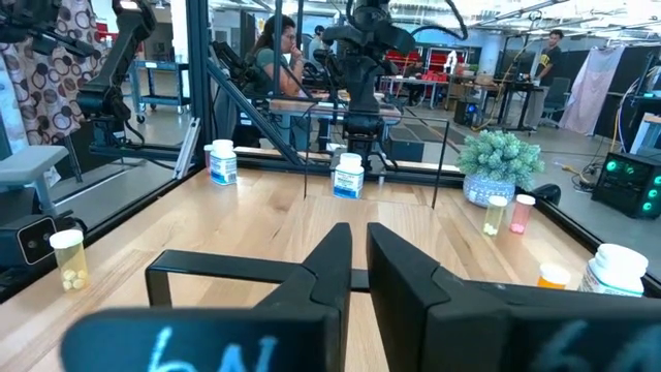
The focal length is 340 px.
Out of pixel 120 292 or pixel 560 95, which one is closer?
pixel 120 292

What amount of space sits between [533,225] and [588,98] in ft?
15.05

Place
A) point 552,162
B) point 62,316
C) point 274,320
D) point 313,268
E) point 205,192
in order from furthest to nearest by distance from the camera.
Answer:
point 552,162, point 205,192, point 62,316, point 313,268, point 274,320

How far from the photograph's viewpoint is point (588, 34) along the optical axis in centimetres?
392.1

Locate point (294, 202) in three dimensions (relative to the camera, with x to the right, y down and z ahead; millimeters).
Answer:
(-61, 34, 620)

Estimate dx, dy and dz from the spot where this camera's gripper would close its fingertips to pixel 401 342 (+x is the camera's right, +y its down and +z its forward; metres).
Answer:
(0.007, 0.019, -0.031)

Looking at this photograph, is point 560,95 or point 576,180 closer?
point 576,180

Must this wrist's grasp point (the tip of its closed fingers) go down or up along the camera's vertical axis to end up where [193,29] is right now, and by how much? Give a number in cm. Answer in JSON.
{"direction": "up", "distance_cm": 34.2}

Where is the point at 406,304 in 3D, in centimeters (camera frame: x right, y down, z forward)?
(1.7, 2.6, 7.2)

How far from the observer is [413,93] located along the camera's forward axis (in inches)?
166.11

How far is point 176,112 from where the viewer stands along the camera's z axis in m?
3.85

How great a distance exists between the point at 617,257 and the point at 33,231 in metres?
0.62

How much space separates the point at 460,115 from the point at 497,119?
1.733 feet

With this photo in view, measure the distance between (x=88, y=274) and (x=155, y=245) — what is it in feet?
0.27

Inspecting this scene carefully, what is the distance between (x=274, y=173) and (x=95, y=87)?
1.409 feet

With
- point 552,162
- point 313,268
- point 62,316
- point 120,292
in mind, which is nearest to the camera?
point 313,268

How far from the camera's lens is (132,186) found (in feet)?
8.86

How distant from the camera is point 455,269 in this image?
36.5 centimetres

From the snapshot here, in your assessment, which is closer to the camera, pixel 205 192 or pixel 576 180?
pixel 205 192

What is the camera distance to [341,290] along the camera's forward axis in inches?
2.60

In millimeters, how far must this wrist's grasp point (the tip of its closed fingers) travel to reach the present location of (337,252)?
27

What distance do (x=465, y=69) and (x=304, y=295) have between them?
4.73 m

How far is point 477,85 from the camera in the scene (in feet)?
13.44

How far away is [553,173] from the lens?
149.77 inches

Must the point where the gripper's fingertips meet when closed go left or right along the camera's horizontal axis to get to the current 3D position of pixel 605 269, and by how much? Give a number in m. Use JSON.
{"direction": "right", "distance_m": 0.274}

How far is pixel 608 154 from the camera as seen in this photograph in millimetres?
3230

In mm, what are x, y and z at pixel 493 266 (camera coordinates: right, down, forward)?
(227, 113, 458)
